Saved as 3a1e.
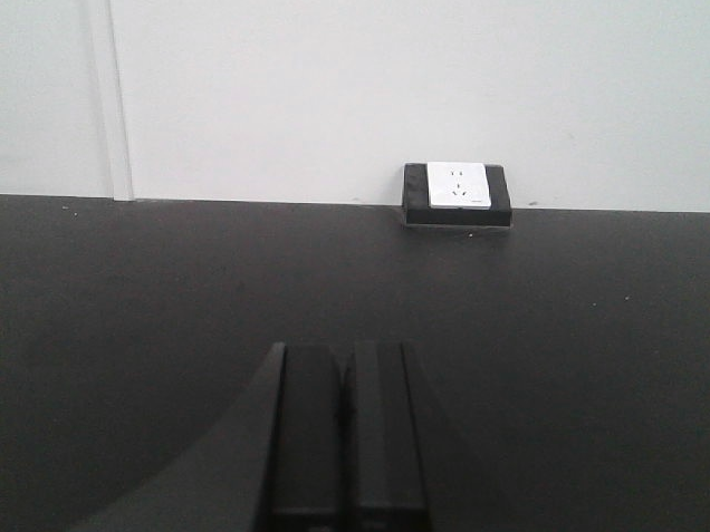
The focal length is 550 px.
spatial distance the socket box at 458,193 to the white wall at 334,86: 236 mm
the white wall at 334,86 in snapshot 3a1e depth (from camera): 786 mm
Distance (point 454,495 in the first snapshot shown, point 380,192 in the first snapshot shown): 790 mm
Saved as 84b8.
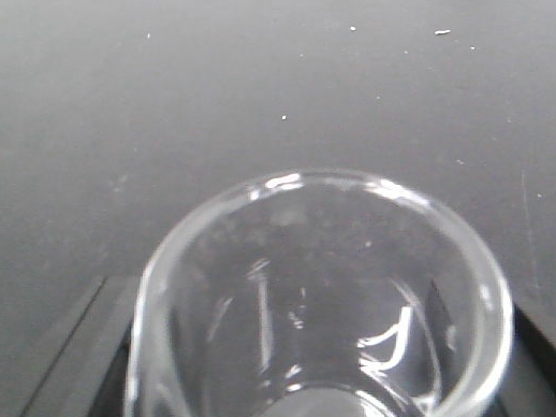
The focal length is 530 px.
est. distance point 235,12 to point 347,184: 243 mm
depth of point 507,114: 222 mm
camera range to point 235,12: 318 mm
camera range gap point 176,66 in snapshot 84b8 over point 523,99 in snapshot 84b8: 38 mm
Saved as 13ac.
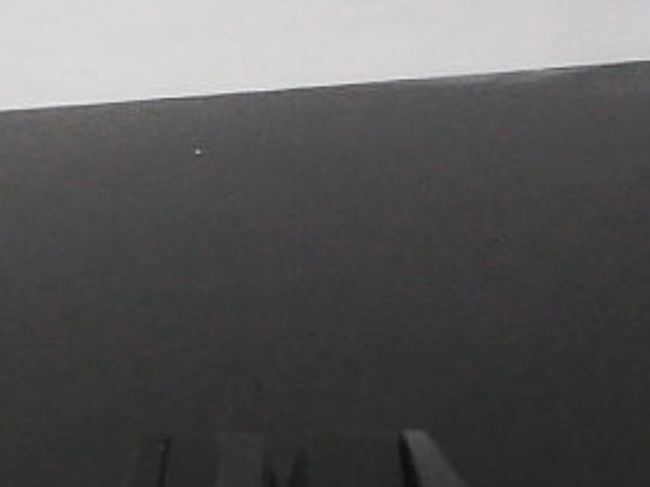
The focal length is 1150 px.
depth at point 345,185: 684 mm
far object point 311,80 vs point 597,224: Point 311,80
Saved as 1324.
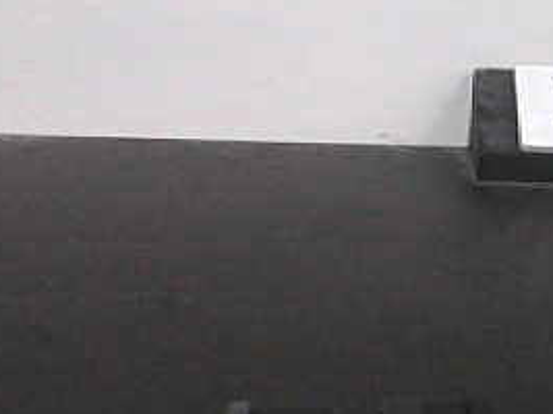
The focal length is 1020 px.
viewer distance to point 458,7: 807 mm
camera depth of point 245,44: 837 mm
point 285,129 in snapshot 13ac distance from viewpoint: 783 mm
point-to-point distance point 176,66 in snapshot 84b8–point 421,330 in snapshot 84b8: 207 mm
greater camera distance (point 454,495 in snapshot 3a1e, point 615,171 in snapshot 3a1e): Point 615,171 in snapshot 3a1e
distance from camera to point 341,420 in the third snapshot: 459 mm
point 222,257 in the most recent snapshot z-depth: 636 mm
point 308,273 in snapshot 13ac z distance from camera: 580 mm
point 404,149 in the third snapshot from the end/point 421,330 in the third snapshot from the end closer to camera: Point 421,330 in the third snapshot from the end
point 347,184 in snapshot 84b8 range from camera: 107 mm
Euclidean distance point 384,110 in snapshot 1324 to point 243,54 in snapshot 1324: 125 mm
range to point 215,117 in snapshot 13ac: 816 mm
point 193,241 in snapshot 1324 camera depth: 661 mm
